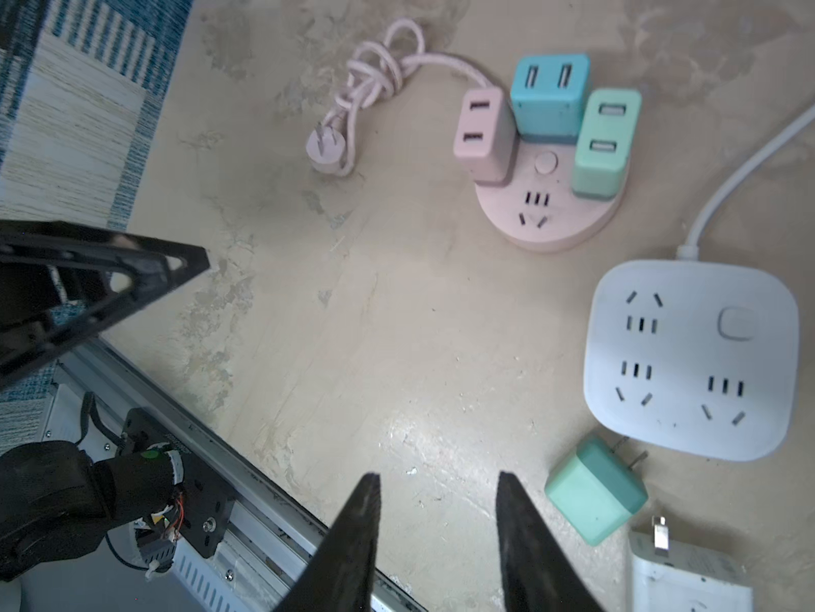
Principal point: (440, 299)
- Locate the white square power strip relative to the gripper fingertips. Express the answer as x, y, z in mm on the camera axes x right, y down, z forward.
= (140, -20, 95)
- Give the position of the loose green plug in the camera frame (x right, y down, z forward), in mm.
= (93, 104, 204)
